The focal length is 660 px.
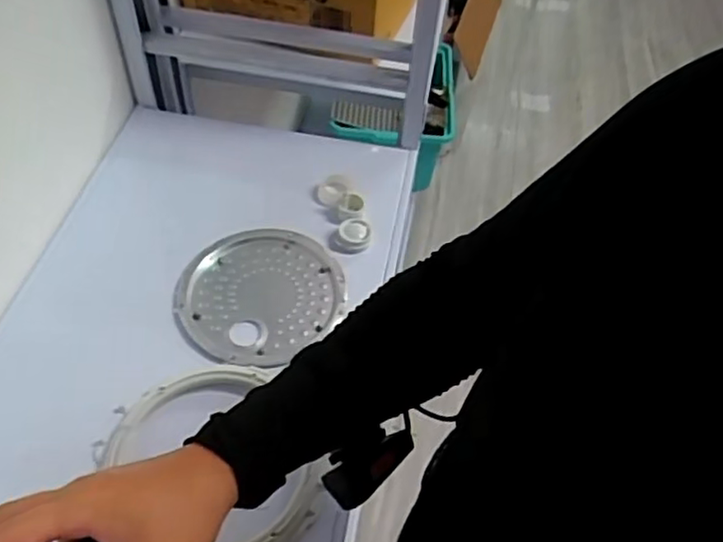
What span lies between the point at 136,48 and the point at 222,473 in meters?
0.708

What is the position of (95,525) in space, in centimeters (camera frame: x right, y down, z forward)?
(-15.0, 14.4, 37.2)

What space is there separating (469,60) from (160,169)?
6.416ft

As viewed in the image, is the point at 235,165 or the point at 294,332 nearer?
the point at 294,332

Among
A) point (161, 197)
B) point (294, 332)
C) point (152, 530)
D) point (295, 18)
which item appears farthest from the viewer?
point (295, 18)

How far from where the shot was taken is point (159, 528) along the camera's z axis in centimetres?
37.7

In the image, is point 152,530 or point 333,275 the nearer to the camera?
point 152,530

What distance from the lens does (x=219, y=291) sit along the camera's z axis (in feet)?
2.456

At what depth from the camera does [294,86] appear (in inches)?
40.40

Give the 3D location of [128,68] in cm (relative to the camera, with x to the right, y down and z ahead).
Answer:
(-33.0, -28.6, 92.8)

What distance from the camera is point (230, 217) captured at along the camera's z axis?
2.918 ft

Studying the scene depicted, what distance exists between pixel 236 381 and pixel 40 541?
0.310 m

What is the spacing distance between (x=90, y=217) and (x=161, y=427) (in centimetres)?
30.5

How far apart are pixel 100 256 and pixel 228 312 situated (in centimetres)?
20.9

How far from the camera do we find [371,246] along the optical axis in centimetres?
79.2

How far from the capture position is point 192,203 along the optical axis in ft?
2.838

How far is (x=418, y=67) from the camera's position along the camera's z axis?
86.6cm

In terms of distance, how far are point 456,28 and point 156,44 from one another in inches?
69.26

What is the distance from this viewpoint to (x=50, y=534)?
36.4 centimetres

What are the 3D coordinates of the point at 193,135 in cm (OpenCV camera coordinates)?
(-22.8, -18.4, 89.4)

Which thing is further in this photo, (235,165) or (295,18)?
(295,18)

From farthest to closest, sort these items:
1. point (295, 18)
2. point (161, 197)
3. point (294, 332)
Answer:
1. point (295, 18)
2. point (161, 197)
3. point (294, 332)

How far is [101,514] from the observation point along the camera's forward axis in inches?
14.80
